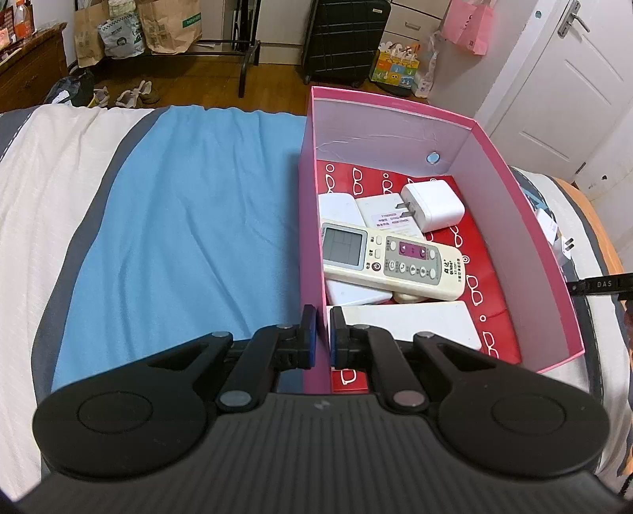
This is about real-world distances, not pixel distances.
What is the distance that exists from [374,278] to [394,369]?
167 mm

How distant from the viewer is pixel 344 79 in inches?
53.48

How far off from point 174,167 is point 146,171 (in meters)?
0.036

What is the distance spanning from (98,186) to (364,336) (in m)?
0.344

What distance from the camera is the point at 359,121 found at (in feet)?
0.998

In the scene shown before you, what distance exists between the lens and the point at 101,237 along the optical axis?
0.804 feet

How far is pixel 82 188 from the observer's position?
267 mm

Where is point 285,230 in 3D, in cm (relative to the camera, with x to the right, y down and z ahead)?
(-3.4, -1.4, 29.2)

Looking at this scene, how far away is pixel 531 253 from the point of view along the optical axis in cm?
23.0

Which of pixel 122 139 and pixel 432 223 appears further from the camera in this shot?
pixel 122 139

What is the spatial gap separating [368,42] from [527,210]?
134.4cm

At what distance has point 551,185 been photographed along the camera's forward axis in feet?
1.669

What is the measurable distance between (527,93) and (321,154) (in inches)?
51.31

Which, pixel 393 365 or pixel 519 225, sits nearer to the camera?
pixel 393 365

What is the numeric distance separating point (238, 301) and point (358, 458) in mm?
215

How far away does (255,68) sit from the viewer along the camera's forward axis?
134.7 cm

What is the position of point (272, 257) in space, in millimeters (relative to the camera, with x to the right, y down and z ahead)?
(-44, 11, 273)

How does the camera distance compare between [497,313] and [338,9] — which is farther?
[338,9]

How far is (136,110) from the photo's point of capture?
0.379m

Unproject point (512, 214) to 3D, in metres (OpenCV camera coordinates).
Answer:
(0.197, -0.031, 0.256)

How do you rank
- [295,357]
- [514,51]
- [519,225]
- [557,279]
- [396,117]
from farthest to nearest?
1. [514,51]
2. [396,117]
3. [519,225]
4. [557,279]
5. [295,357]

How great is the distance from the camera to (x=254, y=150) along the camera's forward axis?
0.351 m

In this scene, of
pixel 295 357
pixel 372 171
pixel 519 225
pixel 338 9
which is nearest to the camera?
pixel 295 357
